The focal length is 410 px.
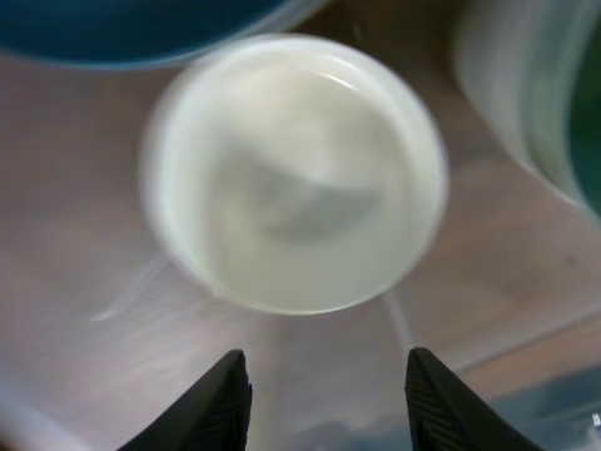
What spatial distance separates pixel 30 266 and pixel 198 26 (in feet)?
0.676

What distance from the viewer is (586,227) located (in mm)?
227

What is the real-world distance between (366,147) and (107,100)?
13.5 centimetres

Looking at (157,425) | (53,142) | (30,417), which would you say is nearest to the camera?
(157,425)

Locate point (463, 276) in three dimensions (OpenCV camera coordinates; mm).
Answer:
(103, 32, 248)

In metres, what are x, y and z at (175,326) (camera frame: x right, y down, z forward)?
(-0.083, 0.068, 0.280)

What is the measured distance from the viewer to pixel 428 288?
0.253 meters

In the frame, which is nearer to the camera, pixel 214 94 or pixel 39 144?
pixel 214 94

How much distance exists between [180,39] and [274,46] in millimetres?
73

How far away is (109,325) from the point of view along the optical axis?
0.283m

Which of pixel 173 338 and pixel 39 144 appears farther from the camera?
pixel 173 338

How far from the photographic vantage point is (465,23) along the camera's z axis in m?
0.184

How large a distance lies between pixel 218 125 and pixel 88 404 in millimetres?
246

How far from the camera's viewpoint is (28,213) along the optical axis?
0.814 ft

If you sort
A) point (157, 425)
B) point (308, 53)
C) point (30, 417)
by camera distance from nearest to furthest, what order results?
point (157, 425)
point (308, 53)
point (30, 417)

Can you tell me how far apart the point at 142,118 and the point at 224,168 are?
48mm

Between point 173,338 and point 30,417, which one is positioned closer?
point 173,338

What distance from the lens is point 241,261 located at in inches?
9.92

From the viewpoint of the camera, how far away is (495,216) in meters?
0.227

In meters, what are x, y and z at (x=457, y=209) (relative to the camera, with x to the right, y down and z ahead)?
(0.090, -0.009, 0.227)

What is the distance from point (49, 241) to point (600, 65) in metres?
0.298

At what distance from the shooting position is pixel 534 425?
1.001 ft

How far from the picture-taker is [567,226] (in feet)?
0.746
